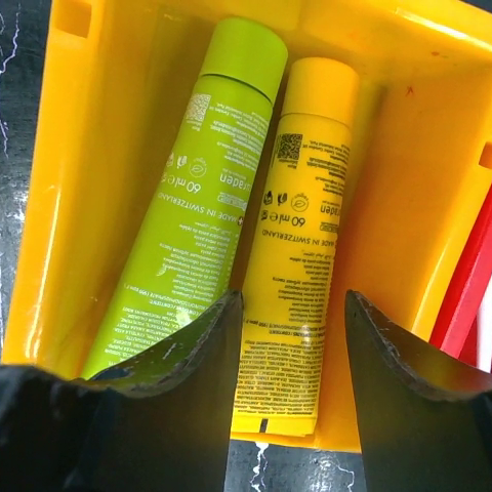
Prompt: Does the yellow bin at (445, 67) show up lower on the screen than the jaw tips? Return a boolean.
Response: false

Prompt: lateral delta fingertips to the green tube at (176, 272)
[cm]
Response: 4.1 cm to the left

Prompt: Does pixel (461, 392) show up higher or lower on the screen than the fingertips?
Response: lower

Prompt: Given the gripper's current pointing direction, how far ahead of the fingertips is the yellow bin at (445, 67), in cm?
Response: 4.5 cm

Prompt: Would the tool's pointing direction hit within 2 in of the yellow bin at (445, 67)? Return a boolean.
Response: false

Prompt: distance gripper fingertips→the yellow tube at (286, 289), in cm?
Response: 0.6 cm

